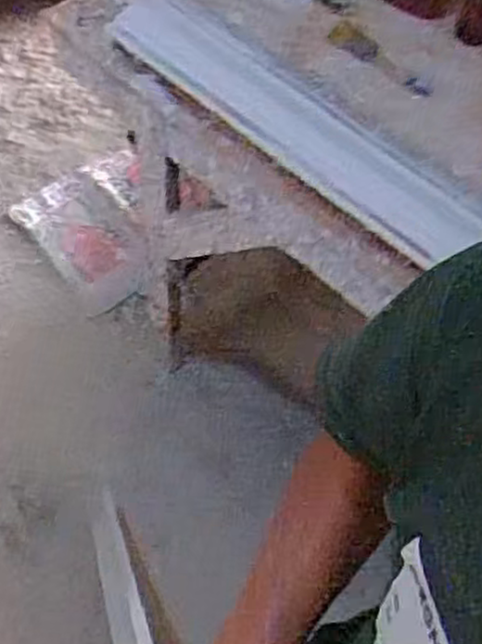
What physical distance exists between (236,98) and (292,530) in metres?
0.68

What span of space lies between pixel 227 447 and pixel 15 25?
157.9 centimetres

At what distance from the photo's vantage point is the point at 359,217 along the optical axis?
957 millimetres

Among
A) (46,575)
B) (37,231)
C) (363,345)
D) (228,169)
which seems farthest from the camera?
(37,231)

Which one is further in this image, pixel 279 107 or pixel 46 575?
pixel 46 575

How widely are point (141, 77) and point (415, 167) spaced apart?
42.0cm

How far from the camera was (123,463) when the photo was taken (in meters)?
1.60

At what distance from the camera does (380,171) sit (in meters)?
1.00

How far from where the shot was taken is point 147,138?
3.661 ft

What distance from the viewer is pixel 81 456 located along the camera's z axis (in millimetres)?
1606

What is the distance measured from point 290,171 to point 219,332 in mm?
725

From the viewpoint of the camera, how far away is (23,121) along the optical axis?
2.12 metres

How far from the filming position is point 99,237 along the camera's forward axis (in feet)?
6.33

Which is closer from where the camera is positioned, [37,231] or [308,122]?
[308,122]

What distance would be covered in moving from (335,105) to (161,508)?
0.91 metres

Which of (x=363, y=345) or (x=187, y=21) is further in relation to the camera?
(x=187, y=21)

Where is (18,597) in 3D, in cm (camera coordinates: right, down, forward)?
(-46.6, 57.4, 146.4)

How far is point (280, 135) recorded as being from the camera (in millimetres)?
988

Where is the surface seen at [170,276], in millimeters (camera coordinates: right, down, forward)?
(-141, -89, 1414)

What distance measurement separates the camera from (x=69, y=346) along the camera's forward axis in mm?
1767

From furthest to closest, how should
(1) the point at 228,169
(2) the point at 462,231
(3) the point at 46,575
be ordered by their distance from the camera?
(3) the point at 46,575 > (1) the point at 228,169 > (2) the point at 462,231

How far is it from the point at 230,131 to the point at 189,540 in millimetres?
851

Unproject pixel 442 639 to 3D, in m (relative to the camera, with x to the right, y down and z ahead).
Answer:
(0.081, 0.128, 0.299)
